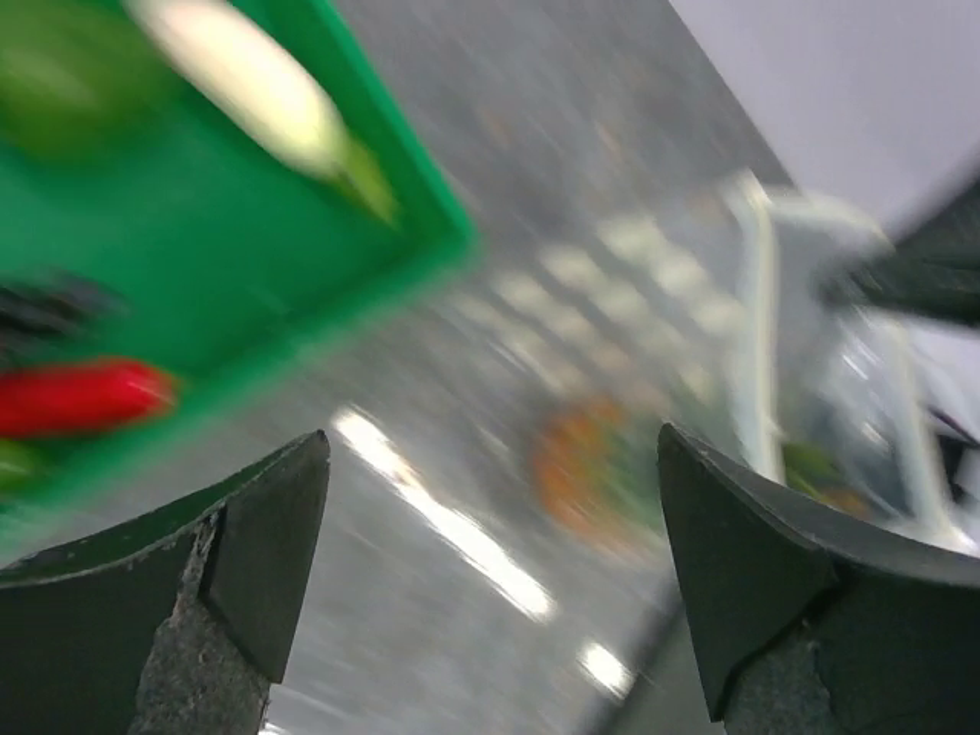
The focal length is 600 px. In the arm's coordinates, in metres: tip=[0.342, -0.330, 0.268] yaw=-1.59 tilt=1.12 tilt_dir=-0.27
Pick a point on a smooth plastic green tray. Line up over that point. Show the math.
Smooth plastic green tray: at (239, 261)
Where the gripper would land: (312, 465)
Offset right in the picture ≈ -0.051 m
Offset up in the picture ≈ 0.123 m
Picture right, in the arm's axes = (cos(yaw), sin(yaw)) = (cos(-1.59), sin(-1.59)) = (-0.019, -1.000)
Picture up, in the arm's axes = (-sin(yaw), cos(yaw)) = (1.000, -0.019)
Move = offset right · picture right + offset up · picture up = -0.051 · (-0.019, -1.000) + 0.123 · (1.000, -0.019) = (0.124, 0.049) m
Goal = tip + move = (0.342, -0.330) + (0.124, 0.049) = (0.466, -0.281) m
Distance to move = √(0.124² + 0.049²) = 0.133 m
Lined up before moving (within 0.02 m)? 0.133 ≥ 0.02, so no
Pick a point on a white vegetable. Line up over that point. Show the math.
White vegetable: at (212, 45)
Where the gripper would land: (312, 465)
Offset right in the picture ≈ -0.076 m
Offset up in the picture ≈ 0.226 m
Picture right, in the arm's axes = (cos(yaw), sin(yaw)) = (cos(-1.59), sin(-1.59)) = (-0.019, -1.000)
Picture up, in the arm's axes = (-sin(yaw), cos(yaw)) = (1.000, -0.019)
Move = offset right · picture right + offset up · picture up = -0.076 · (-0.019, -1.000) + 0.226 · (1.000, -0.019) = (0.227, 0.072) m
Goal = tip + move = (0.342, -0.330) + (0.227, 0.072) = (0.569, -0.258) m
Distance to move = √(0.227² + 0.072²) = 0.238 m
Lined up before moving (within 0.02 m)? 0.238 ≥ 0.02, so no
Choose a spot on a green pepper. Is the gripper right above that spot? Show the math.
Green pepper: at (83, 75)
Where the gripper would land: (312, 465)
Offset right in the picture ≈ -0.131 m
Offset up in the picture ≈ 0.188 m
Picture right, in the arm's axes = (cos(yaw), sin(yaw)) = (cos(-1.59), sin(-1.59)) = (-0.019, -1.000)
Picture up, in the arm's axes = (-sin(yaw), cos(yaw)) = (1.000, -0.019)
Move = offset right · picture right + offset up · picture up = -0.131 · (-0.019, -1.000) + 0.188 · (1.000, -0.019) = (0.190, 0.127) m
Goal = tip + move = (0.342, -0.330) + (0.190, 0.127) = (0.532, -0.203) m
Distance to move = √(0.190² + 0.127²) = 0.229 m
Lined up (within 0.02 m)? 0.229 ≥ 0.02, so no
